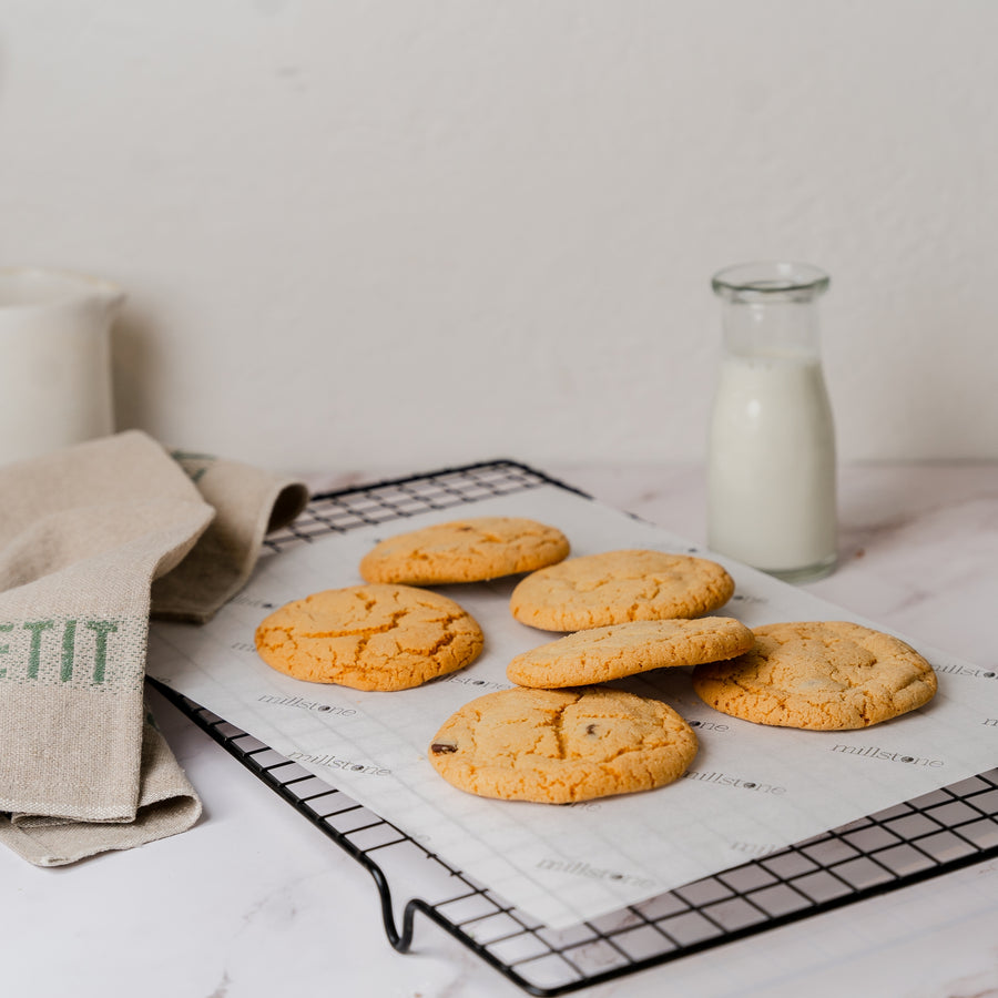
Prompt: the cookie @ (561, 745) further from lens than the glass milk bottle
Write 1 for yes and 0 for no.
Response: 0

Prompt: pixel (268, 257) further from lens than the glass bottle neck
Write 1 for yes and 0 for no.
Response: 1

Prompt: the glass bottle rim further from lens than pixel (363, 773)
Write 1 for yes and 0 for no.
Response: 1

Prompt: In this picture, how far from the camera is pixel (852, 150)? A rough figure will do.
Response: The depth is 98 centimeters.

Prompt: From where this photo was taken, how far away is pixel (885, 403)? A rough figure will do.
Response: Its depth is about 103 centimeters.

